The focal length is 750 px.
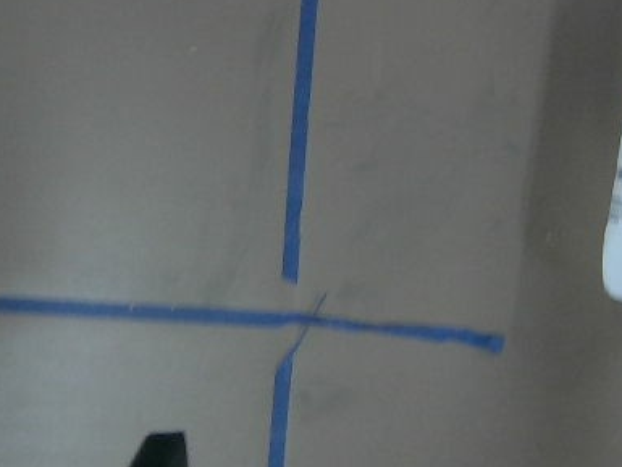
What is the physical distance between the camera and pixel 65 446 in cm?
47.8

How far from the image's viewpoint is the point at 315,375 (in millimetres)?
470

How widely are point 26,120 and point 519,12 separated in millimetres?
301

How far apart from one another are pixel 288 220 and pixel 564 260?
0.566ft

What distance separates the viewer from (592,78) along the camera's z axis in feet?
1.458

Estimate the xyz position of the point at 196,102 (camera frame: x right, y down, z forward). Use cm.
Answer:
(-6.8, -7.8, 44.7)

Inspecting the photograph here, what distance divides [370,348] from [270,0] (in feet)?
0.718

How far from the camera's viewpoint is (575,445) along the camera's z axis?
1.561 ft

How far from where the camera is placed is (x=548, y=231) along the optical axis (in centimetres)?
45.8

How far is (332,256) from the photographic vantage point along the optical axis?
45.9 centimetres

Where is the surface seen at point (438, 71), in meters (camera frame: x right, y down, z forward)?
(0.077, -0.097, 0.443)

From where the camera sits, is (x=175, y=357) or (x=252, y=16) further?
(x=175, y=357)

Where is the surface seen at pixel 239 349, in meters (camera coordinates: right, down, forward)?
(-0.043, 0.071, 0.468)

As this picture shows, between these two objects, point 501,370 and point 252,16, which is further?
point 501,370

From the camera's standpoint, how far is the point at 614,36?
0.441 metres

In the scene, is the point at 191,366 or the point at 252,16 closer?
the point at 252,16

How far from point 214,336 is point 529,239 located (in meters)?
0.202

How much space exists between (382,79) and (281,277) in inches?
5.27

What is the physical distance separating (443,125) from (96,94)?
20.8cm

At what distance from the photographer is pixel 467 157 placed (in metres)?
0.451

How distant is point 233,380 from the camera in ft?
1.545
